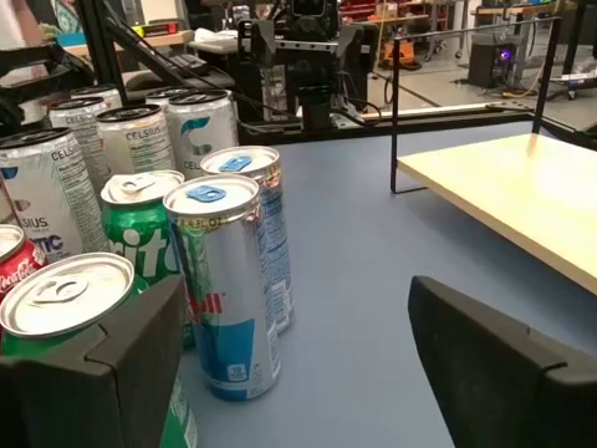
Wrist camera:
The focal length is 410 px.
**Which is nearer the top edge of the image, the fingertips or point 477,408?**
The fingertips

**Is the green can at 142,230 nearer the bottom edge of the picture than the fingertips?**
No

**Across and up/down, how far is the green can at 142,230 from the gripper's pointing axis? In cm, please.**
Left: 9 centimetres and down: 4 centimetres

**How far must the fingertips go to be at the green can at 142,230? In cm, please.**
About 17 centimetres

